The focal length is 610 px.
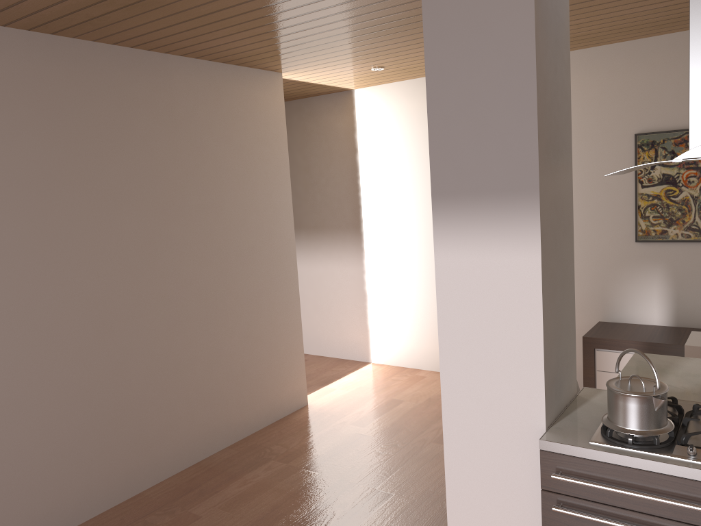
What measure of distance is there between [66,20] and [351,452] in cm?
307

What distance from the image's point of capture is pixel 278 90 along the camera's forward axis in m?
4.72

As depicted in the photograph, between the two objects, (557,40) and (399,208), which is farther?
(399,208)

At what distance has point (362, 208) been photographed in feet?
19.5

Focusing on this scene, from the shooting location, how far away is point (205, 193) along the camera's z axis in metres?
4.13

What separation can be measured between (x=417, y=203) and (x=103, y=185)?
293cm

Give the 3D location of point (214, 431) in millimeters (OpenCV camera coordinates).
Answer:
(-950, 1180, 4246)

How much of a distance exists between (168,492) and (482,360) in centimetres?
245

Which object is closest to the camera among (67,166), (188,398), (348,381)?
(67,166)

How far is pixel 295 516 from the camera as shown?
133 inches

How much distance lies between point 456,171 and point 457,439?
1.01 m

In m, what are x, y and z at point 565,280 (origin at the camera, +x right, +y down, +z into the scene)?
(0.81, 0.07, 2.28)

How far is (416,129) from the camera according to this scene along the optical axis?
5.49 meters

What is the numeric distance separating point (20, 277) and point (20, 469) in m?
1.00

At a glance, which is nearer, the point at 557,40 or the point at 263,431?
the point at 557,40

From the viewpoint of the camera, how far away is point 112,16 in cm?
301

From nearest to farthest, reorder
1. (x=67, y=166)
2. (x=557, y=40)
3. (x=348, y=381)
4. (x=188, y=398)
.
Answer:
(x=557, y=40) → (x=67, y=166) → (x=188, y=398) → (x=348, y=381)

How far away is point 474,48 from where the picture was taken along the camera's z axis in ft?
6.78

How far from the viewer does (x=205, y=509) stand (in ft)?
11.5

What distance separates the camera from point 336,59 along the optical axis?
4.39 m

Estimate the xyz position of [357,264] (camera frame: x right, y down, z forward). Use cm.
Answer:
(7, 1, 609)

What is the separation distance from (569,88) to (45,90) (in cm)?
263
